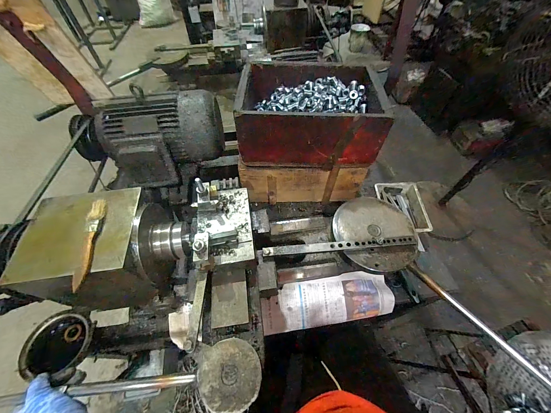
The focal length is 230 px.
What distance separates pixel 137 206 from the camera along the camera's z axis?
40.7 cm

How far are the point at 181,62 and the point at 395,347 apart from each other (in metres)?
1.748

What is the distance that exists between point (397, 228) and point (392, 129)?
90.09 inches

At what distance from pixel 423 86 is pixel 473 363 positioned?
2408 mm

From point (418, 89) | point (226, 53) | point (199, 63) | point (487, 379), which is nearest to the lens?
point (487, 379)

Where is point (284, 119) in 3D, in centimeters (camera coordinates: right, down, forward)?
(1.9, -19.1, 51.0)

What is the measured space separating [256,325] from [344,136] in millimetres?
438

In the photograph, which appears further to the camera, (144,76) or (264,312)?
(144,76)

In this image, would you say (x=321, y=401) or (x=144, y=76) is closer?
(x=321, y=401)

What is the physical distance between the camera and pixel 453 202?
155.6cm

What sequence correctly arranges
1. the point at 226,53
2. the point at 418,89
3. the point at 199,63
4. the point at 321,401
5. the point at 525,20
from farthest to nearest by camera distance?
the point at 418,89 > the point at 525,20 > the point at 199,63 > the point at 226,53 > the point at 321,401

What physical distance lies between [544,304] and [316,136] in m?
1.708

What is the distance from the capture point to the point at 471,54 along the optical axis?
5.392 feet

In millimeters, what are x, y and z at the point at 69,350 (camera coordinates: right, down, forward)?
(-465, 325, 527)

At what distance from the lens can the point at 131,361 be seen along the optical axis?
1.820 feet

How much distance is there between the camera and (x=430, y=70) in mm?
2170

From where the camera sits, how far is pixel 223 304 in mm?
441

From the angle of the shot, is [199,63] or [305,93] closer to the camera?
[305,93]

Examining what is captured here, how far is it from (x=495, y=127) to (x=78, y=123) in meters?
2.257

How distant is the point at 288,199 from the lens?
0.744 meters

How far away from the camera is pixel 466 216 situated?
151.3 cm

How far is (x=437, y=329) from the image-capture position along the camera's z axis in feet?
3.516

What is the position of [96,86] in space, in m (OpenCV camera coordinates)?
(-0.565, -0.378, 0.735)
